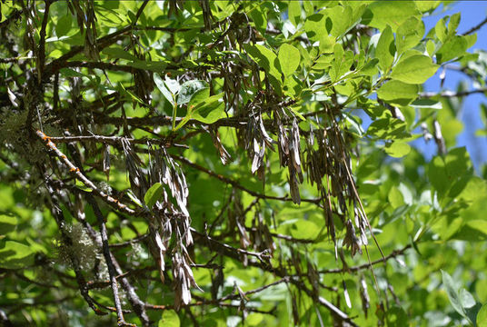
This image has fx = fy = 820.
Input: Is the green leaf @ (203,108) less than 100 centimeters from the camera? True or false?
Output: true
Input: Determine whether the brown branch @ (239,185) or the hanging seed pod @ (106,161) is closer to the camera. Use a full sentence.
Output: Checking the brown branch @ (239,185) against the hanging seed pod @ (106,161), the one with less depth is the hanging seed pod.
Input: Looking at this photo, is point (374,131) farther from the camera than point (275,54)? True or false?
Output: true
Input: Looking at this photo, what's the depth of point (319,1)? Use a full sentence.
Output: Looking through the camera, point (319,1) is about 72.6 centimeters away.
Input: Quick one: depth of point (399,87)? Use a full sentence.
Output: Point (399,87) has a depth from the camera of 67.9 centimeters.
Input: Let me check the distance from the hanging seed pod @ (106,161) to the brown branch @ (239,185). Use a full sentence.
Output: The actual distance between the hanging seed pod @ (106,161) and the brown branch @ (239,185) is close to 18.8 centimeters.
